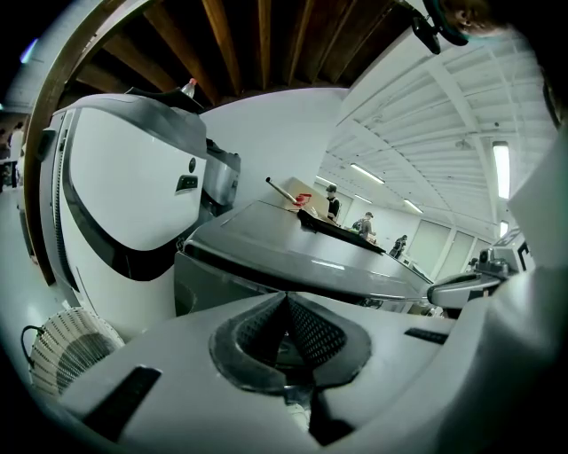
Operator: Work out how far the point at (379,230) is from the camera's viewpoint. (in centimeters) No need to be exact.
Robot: 483 cm
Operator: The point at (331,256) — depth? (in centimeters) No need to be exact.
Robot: 22 cm
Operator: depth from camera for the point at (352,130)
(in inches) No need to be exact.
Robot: 82 in
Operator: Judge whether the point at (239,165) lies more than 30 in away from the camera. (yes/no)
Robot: yes
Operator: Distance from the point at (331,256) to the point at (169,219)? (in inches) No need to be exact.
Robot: 18 in
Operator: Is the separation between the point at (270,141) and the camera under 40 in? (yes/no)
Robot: no
